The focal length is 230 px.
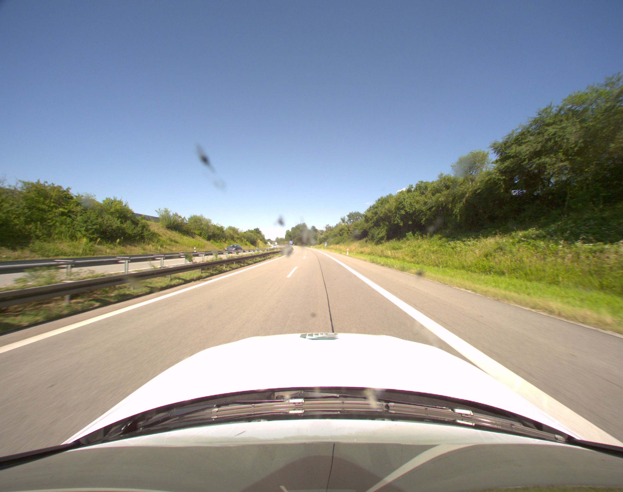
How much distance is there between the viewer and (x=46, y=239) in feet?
68.8

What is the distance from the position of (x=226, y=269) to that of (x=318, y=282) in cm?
807

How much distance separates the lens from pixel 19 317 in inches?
192

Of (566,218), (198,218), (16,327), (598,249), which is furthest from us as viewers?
(198,218)

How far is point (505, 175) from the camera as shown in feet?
46.4

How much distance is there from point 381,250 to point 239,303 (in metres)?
27.5

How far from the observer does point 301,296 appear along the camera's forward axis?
7.12m

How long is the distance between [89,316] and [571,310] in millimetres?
10924

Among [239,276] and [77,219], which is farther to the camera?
[77,219]

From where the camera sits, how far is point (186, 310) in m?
5.91

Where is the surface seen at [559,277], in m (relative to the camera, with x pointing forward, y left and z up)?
(8.72, -9.12, -1.20)

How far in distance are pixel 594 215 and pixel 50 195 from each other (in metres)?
41.4

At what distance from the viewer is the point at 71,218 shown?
24791 millimetres

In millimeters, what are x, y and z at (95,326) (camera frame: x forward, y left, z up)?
(4809, 4548, -1675)

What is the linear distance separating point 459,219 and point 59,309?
22.5m

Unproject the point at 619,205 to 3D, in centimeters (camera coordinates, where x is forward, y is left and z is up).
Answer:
(1034, -1349, 172)

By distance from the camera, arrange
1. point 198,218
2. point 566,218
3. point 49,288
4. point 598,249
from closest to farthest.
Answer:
point 49,288, point 598,249, point 566,218, point 198,218

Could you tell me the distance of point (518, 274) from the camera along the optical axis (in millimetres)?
10340

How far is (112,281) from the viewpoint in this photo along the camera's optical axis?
22.1 feet

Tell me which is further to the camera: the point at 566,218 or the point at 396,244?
the point at 396,244

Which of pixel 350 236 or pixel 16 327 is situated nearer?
pixel 16 327

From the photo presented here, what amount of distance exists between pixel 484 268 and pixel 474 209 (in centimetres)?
795

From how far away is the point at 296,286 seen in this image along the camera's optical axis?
886 centimetres
